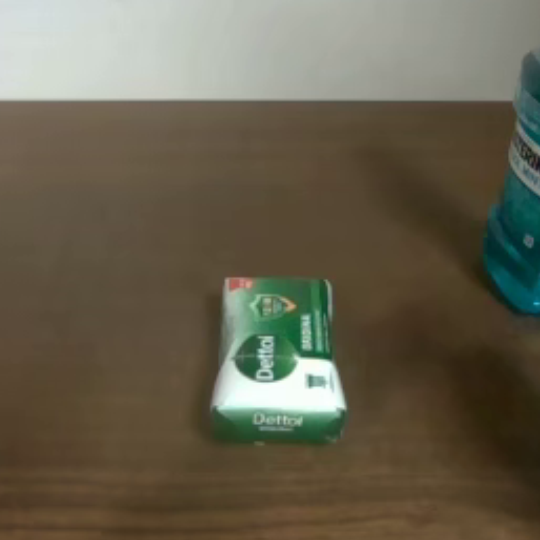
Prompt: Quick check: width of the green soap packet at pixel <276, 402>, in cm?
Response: 4.9 cm

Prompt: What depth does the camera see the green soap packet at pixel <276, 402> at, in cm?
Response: 28.5 cm

